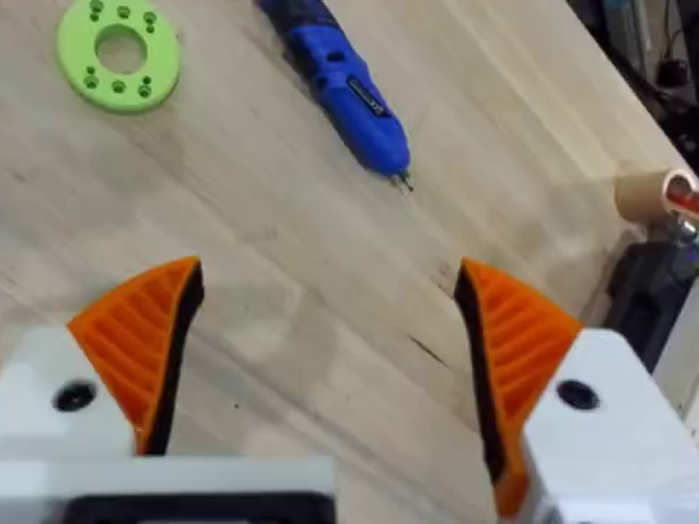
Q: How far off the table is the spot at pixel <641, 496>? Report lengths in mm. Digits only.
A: 386
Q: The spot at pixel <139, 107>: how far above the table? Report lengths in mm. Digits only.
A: 16
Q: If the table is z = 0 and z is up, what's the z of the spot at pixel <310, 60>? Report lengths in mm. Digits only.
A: 33
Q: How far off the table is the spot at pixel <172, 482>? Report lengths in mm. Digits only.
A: 362
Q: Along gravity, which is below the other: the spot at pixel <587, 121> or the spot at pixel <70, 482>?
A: spot at pixel <587, 121>
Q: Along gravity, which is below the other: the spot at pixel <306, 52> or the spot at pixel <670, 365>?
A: spot at pixel <306, 52>
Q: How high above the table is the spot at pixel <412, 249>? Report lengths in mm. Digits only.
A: 0
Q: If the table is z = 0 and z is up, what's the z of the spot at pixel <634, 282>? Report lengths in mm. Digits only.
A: 36
